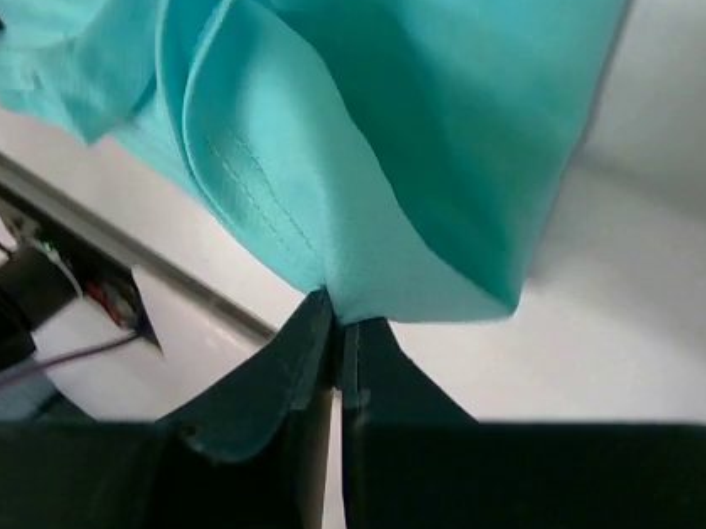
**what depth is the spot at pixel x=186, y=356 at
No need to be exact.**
The camera is 55 centimetres from the spot at pixel x=186, y=356.

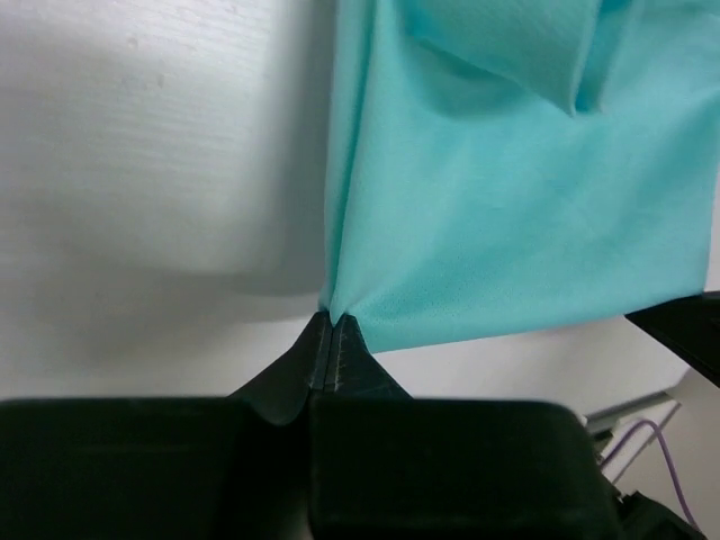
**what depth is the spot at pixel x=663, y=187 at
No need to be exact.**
The camera is 25 centimetres from the spot at pixel x=663, y=187.

